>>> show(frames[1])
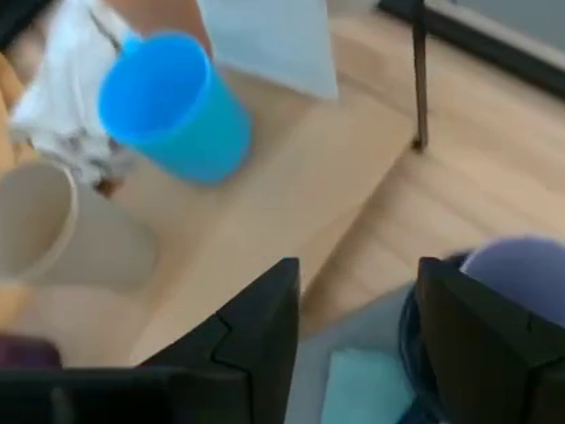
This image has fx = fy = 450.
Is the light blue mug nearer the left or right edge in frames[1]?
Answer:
left
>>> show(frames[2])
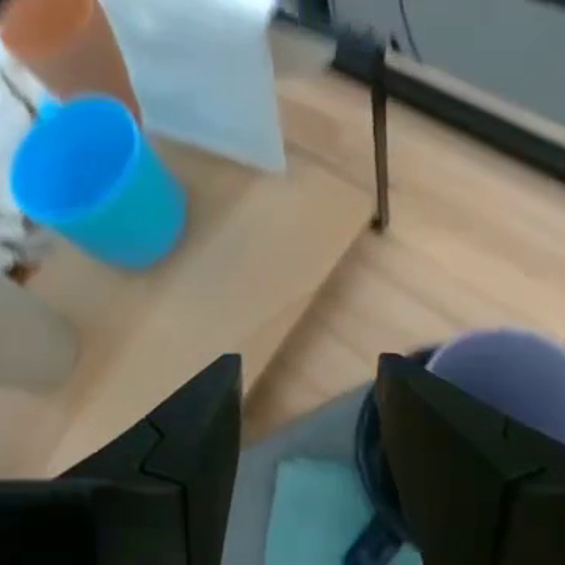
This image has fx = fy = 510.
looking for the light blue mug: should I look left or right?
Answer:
left
